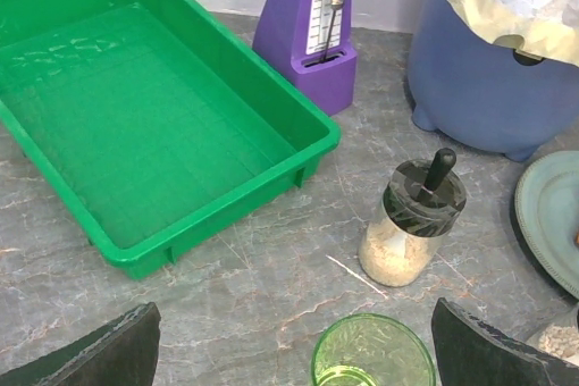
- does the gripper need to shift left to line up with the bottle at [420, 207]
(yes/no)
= no
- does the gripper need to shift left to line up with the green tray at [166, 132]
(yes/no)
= yes
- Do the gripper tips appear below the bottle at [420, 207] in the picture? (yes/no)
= yes
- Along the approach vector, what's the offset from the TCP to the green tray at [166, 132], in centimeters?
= 34.7
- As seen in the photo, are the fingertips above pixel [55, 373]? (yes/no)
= yes
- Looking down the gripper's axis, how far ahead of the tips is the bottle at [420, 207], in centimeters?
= 18.4
